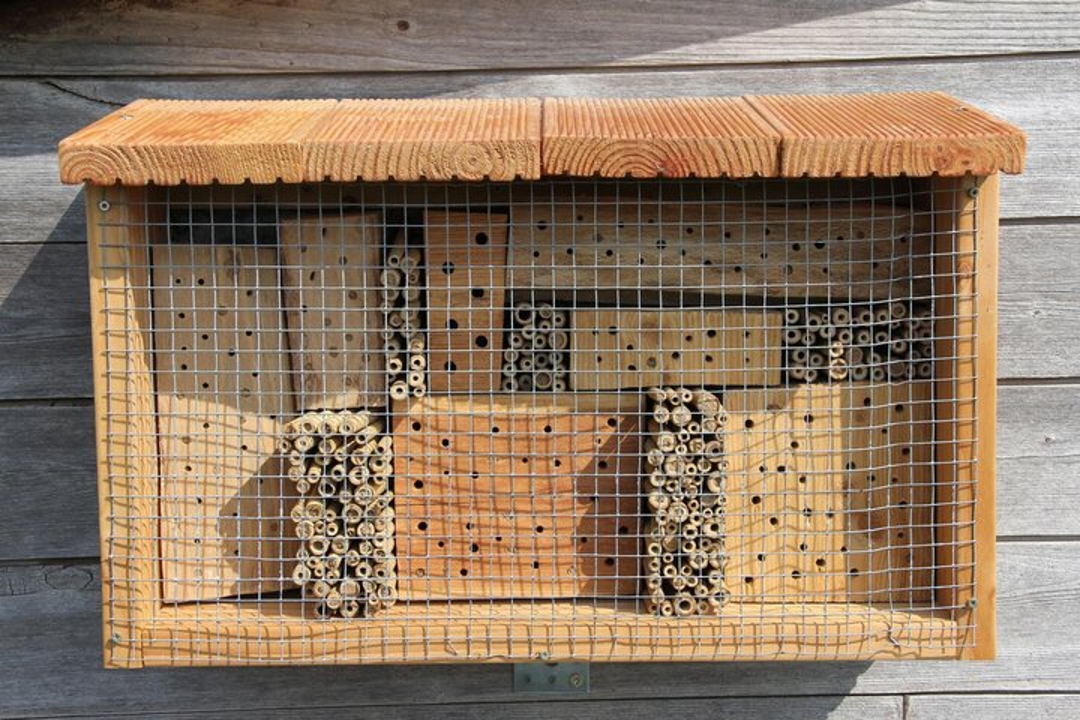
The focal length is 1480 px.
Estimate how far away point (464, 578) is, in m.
0.932
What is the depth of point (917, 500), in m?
0.935
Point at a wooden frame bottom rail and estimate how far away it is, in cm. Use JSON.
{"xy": [539, 632], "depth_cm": 90.6}
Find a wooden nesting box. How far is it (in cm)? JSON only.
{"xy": [548, 378], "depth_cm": 94.0}
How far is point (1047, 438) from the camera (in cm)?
105.2
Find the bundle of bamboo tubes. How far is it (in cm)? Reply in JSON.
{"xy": [686, 501], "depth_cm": 90.5}
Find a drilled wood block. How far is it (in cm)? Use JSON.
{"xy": [722, 248], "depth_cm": 91.7}
